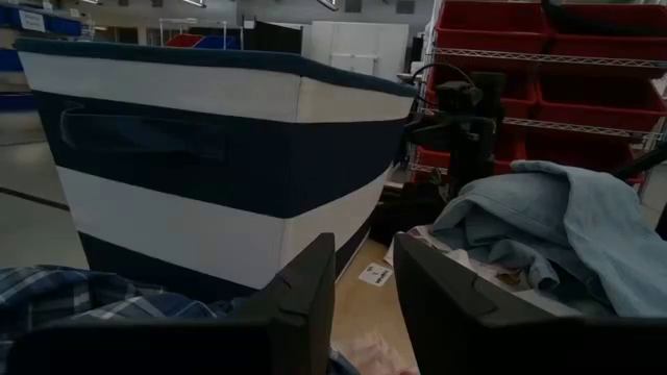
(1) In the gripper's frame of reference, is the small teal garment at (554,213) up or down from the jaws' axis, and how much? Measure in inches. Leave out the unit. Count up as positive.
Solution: -5
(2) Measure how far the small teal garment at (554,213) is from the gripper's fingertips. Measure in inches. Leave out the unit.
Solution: 17
